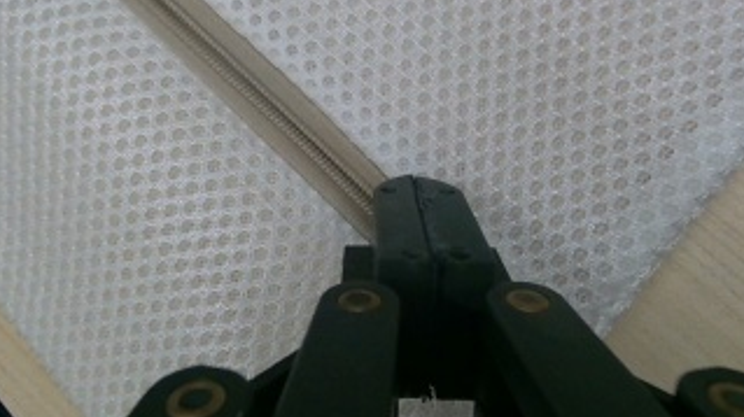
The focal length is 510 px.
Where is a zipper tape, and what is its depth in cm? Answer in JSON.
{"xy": [227, 61], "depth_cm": 12.3}
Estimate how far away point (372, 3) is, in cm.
11.7
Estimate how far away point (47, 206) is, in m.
0.13
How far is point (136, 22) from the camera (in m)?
0.13
